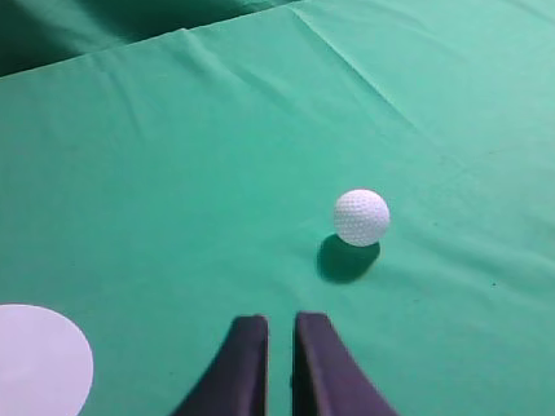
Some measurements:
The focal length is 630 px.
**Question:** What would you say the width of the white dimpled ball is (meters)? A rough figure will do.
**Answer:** 0.04

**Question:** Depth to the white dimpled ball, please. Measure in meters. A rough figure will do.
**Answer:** 0.43

